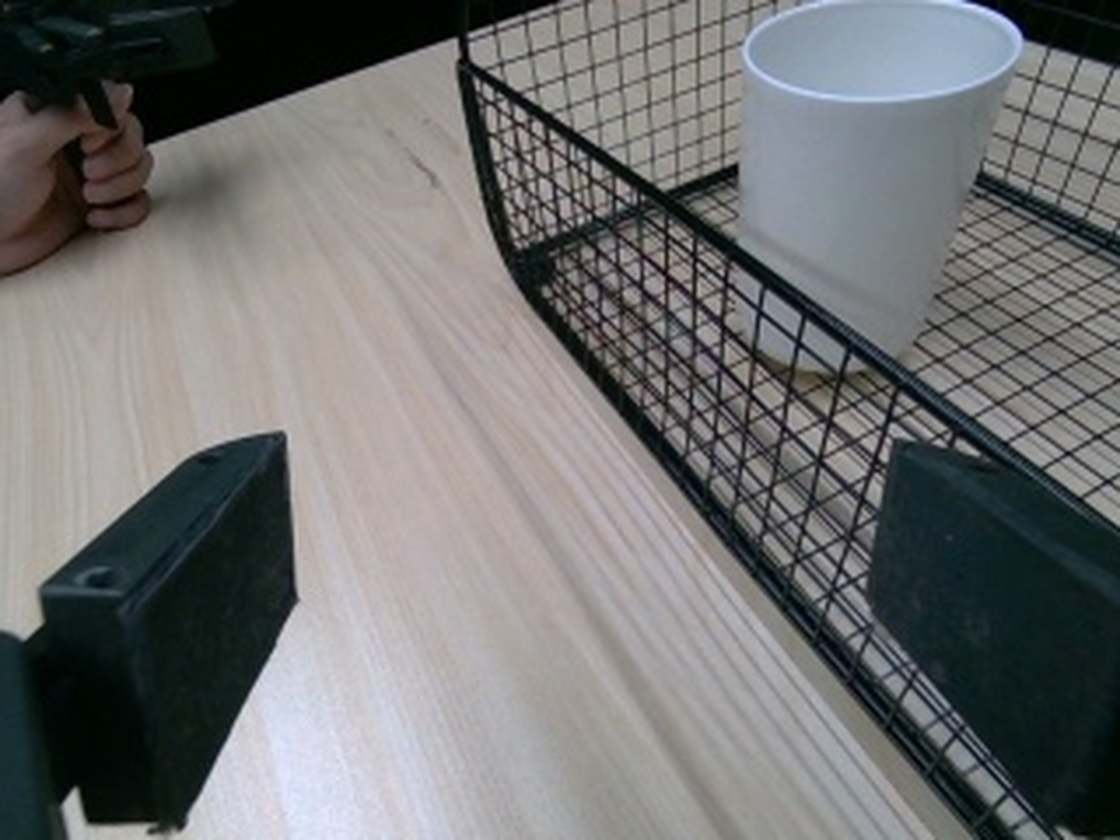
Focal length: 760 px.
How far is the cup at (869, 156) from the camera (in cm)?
21.4
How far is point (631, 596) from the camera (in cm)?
23.2
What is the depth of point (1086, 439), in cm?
24.0
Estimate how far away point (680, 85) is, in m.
0.458
